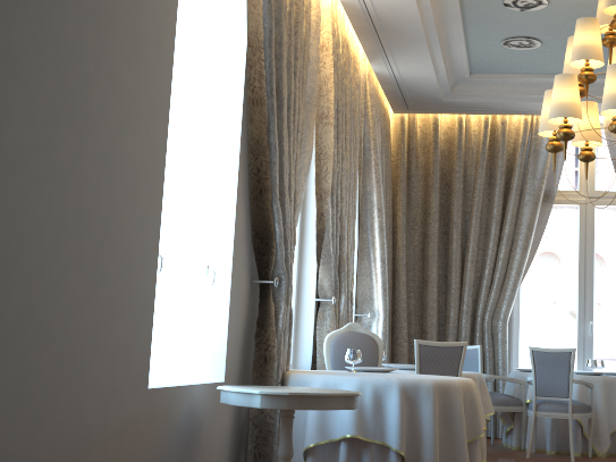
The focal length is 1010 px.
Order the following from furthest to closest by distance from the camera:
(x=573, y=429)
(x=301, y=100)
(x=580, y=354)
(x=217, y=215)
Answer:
(x=580, y=354) > (x=573, y=429) > (x=301, y=100) > (x=217, y=215)

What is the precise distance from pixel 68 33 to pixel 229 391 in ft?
7.72

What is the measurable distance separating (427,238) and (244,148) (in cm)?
626

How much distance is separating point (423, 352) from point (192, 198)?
281 centimetres

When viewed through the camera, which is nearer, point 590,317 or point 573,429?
point 573,429

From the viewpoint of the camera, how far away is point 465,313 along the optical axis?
1239 centimetres

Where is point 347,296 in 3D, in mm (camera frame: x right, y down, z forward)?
(380, 621, 9550)

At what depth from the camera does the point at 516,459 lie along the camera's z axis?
9.89m

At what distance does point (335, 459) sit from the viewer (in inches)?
263

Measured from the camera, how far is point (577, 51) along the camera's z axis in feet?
24.4

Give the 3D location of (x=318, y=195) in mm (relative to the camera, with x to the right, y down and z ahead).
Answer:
(96, -319, 9111)

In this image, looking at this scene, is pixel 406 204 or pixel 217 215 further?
pixel 406 204

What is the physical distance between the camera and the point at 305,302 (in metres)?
9.34

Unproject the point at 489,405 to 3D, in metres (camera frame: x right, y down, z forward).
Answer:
(1.73, 1.67, 9.56)

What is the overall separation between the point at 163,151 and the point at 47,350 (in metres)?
1.51

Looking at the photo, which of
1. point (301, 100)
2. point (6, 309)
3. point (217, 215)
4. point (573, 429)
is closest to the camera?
point (6, 309)

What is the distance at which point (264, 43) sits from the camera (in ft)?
22.2

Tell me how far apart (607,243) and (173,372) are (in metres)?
14.0

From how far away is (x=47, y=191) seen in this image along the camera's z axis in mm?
3986

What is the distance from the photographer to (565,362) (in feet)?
32.6

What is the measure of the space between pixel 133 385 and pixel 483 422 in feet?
10.3

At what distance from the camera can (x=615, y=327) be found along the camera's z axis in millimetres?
18704

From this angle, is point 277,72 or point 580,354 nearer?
point 277,72
